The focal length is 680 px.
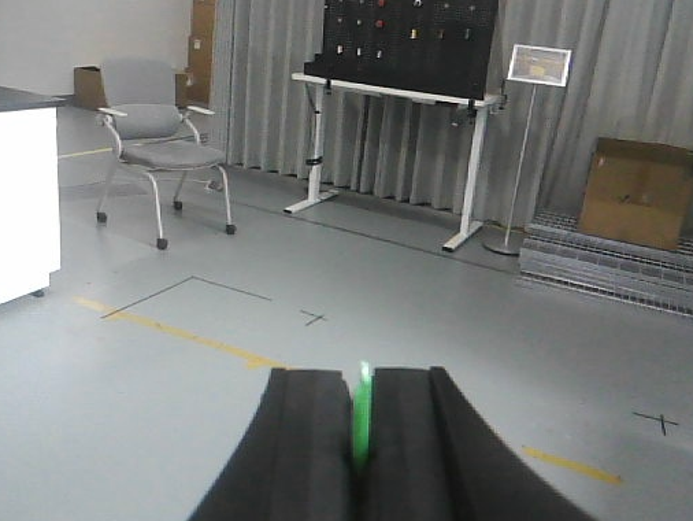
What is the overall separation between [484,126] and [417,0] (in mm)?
763

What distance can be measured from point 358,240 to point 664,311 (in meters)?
1.56

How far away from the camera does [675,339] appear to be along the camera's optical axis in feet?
9.42

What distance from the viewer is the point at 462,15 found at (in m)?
3.38

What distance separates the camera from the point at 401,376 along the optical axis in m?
0.11

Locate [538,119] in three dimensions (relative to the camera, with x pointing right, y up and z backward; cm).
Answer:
(114.0, 83.2, -397.1)

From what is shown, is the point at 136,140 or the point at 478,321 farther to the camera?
the point at 136,140

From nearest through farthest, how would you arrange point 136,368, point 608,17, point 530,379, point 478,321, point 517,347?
point 136,368 → point 530,379 → point 517,347 → point 478,321 → point 608,17

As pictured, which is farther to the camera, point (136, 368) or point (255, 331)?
point (255, 331)

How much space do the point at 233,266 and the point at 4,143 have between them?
113.5 cm

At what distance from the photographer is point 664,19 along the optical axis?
362.4 cm

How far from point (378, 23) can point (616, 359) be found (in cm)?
209.6

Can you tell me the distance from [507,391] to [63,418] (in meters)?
1.38

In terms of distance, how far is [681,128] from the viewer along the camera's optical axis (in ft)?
12.34

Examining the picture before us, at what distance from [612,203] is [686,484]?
71.72 inches

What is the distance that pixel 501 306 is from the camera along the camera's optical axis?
302.3 cm

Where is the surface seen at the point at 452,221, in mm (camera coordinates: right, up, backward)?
(672, 246, -4252)

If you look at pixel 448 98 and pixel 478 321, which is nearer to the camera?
pixel 478 321

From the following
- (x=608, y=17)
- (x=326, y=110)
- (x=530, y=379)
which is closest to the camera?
(x=530, y=379)

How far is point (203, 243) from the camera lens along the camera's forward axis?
3431mm

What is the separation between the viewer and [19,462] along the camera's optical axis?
1.73 meters

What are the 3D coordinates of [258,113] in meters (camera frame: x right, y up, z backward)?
(-0.633, 1.058, -4.833)

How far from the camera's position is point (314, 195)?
14.180ft
